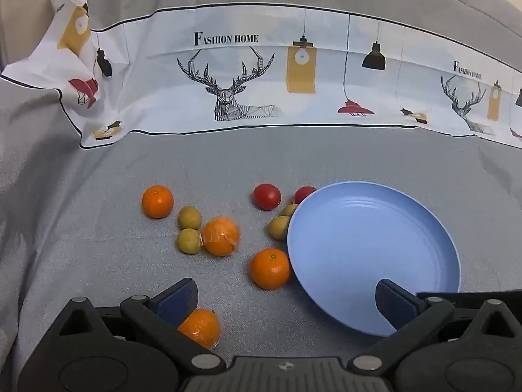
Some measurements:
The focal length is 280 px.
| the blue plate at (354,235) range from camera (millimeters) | 303 |
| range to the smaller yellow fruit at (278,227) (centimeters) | 29.7 |
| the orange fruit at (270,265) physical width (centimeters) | 3.8 |
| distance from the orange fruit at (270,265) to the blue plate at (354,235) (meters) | 0.107 |
